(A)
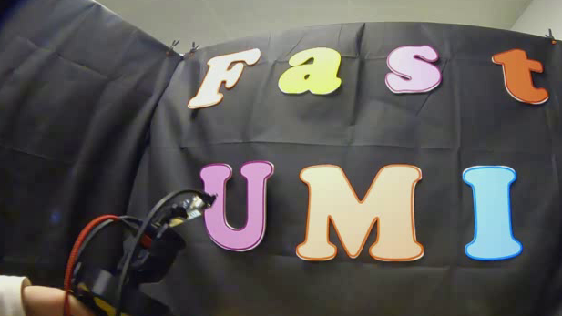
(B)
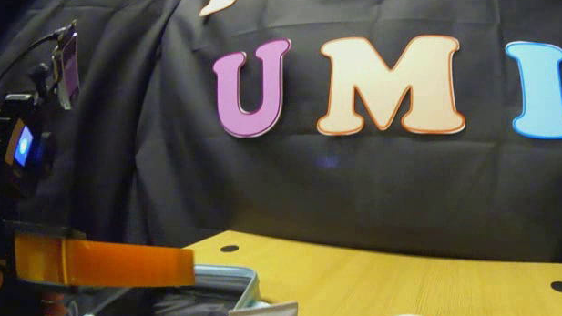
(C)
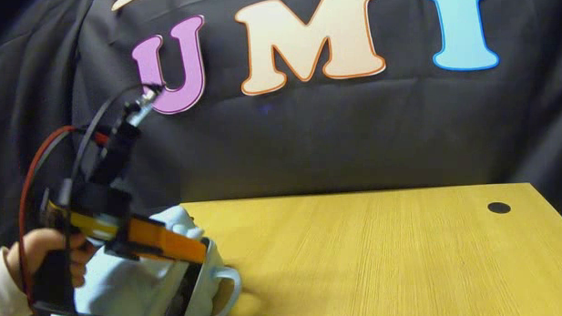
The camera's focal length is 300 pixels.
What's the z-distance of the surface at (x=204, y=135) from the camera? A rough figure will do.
The surface at (x=204, y=135) sits about 89 cm away.
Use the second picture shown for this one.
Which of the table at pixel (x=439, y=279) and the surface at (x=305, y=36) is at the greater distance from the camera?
The surface at (x=305, y=36) is the farther one.
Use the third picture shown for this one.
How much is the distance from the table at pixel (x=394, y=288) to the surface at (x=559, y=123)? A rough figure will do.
Roughly 72 cm.
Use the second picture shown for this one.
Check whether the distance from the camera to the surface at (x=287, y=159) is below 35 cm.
Nope
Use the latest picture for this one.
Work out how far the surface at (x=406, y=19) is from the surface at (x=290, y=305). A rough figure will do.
It comes to 79 cm.
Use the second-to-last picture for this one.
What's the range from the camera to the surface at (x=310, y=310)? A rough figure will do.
Around 49 cm.
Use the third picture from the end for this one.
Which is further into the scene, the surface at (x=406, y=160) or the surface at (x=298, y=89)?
My answer is the surface at (x=298, y=89).
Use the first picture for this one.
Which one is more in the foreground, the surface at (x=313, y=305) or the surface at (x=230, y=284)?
Looks like the surface at (x=313, y=305).
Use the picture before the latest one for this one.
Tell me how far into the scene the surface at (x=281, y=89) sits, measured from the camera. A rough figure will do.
The camera is 84 cm from the surface at (x=281, y=89).
